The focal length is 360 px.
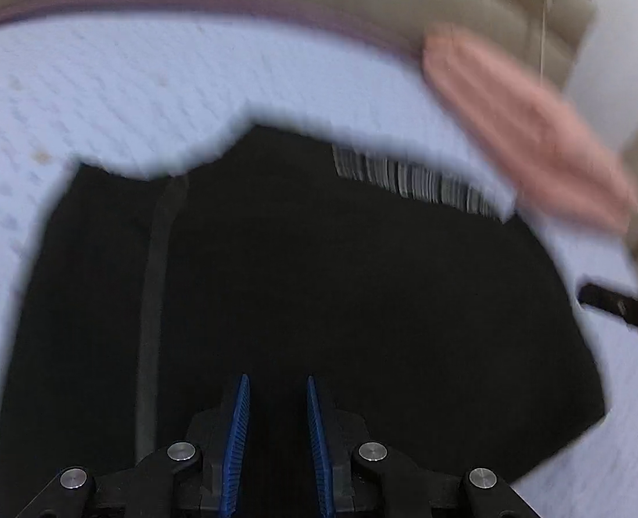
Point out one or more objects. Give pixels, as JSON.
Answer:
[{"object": "black garment", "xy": [289, 287]}]

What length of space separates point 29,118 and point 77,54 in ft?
0.75

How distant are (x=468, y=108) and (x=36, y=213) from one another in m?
0.79

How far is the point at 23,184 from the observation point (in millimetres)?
270

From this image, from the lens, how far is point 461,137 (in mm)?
713

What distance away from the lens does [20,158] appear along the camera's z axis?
28.7 centimetres

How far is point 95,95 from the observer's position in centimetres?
39.3

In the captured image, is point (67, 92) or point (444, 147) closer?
point (67, 92)

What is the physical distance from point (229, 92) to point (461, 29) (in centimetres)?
78.5

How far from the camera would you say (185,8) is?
646 millimetres

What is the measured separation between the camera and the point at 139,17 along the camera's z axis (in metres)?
0.62

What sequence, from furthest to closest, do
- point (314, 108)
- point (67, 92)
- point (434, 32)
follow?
1. point (434, 32)
2. point (314, 108)
3. point (67, 92)

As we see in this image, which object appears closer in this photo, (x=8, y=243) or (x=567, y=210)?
(x=8, y=243)

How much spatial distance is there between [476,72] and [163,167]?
27.04 inches

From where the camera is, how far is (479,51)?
0.72 metres

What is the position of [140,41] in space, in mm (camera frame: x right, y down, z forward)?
(-326, -432, 534)

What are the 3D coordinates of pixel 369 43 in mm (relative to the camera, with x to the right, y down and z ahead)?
(148, -573, 822)

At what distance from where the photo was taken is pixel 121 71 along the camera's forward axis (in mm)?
448
